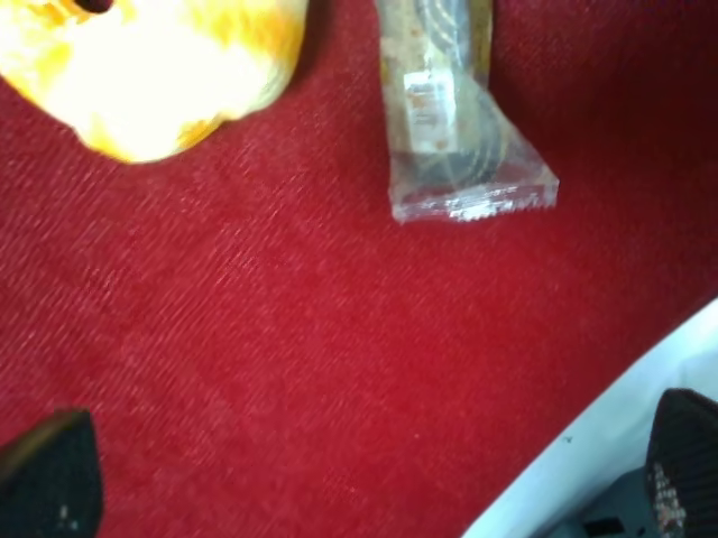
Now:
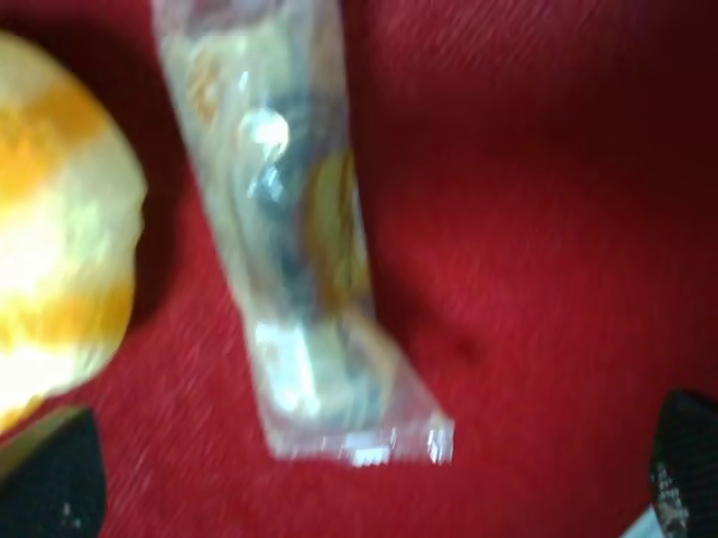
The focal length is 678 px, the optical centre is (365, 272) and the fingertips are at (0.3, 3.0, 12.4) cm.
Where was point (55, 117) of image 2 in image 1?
out of view
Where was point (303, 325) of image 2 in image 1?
[453, 63]
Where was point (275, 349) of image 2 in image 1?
[422, 92]
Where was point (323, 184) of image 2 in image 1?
out of view
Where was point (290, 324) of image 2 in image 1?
[443, 61]
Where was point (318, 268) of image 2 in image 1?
[468, 20]
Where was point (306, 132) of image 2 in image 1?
out of view
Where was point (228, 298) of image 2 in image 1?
[363, 72]
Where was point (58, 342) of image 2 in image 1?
[262, 50]
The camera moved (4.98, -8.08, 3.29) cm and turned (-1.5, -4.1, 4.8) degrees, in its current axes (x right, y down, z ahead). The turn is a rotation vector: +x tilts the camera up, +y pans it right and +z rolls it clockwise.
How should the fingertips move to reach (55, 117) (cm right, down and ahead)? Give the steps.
In image 1: out of view, so can't triangulate
Depth by eye ≈ 14.6 cm
Right of the camera = (x - centre x) × depth / focal length = (55 - 365) × 14.6 / 678 = -6.7 cm
Down from the camera = (y - centre y) × depth / focal length = (117 - 272) × 14.6 / 678 = -3.3 cm
From the fingertips = (right, down, depth) - fingertips = (-6.7, -3.3, 14.6) - (0.3, 3.0, 12.4) = (-7.0, -6.3, 2.2) cm
Between the fingers? no
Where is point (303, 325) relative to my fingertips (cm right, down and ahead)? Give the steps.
In image 1: (453, 63)
Lens distortion: small
With the camera's turn undone = (453, 63) rotated by (1.5, 4.1, -4.8) degrees = (485, 32)
Parallax in y = 32 - 325 = -293 px
Pixels from centre = 32 - 272 = -240 px
Depth = (focal length × move down - pixels from centre × move ahead) / parallax = (678 × (-8.08) - (-240) × 3.29) / (-293) = (-5478.24 - (-789.6)) / (-293) = -4688.64 / (-293) = 16.0 cm
Right of the camera = (x - centre x) × depth / focal length = (303 - 365) × 16.0 / 678 = -1.5 cm
Down from the camera = (y - centre y) × depth / focal length = (325 - 272) × 16.0 / 678 = 1.3 cm
From the fingertips = (right, down, depth) - fingertips = (-1.5, 1.3, 16.0) - (0.3, 3.0, 12.4) = (-1.8, -1.7, 3.6) cm
Between the fingers? no
